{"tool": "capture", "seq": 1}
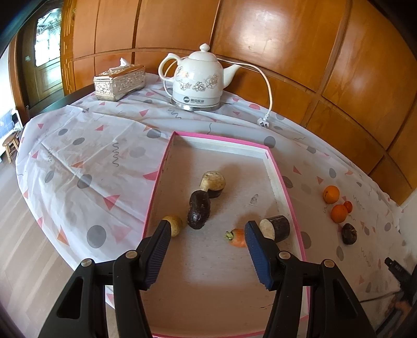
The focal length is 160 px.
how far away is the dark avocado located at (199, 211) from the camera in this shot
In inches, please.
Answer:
6.6 in
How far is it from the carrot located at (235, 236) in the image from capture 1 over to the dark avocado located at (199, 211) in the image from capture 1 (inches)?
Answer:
2.0 in
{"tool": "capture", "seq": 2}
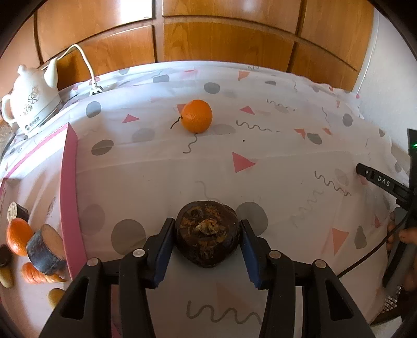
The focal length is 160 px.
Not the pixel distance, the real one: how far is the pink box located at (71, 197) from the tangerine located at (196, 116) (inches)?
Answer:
6.1 in
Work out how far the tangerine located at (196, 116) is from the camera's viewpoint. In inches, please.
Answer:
6.6 in
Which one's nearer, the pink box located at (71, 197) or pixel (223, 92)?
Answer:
The pink box located at (71, 197)
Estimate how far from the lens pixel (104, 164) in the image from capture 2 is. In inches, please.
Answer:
5.9 in
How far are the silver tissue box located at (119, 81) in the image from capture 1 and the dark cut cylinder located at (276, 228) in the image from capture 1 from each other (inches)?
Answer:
22.2 in
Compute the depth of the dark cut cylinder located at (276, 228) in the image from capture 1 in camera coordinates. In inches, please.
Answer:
6.7 in
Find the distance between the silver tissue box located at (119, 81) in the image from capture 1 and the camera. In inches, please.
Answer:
15.1 in
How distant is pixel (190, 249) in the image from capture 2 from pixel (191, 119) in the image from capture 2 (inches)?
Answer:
5.3 in
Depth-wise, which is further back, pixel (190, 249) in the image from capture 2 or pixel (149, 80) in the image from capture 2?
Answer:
Pixel (149, 80) in the image from capture 2
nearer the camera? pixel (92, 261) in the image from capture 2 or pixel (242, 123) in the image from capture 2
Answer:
Pixel (92, 261) in the image from capture 2
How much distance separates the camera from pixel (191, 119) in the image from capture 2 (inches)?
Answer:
6.7 in
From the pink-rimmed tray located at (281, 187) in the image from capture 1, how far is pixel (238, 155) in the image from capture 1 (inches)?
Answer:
4.3 in
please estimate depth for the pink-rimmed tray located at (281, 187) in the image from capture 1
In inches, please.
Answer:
9.3 in
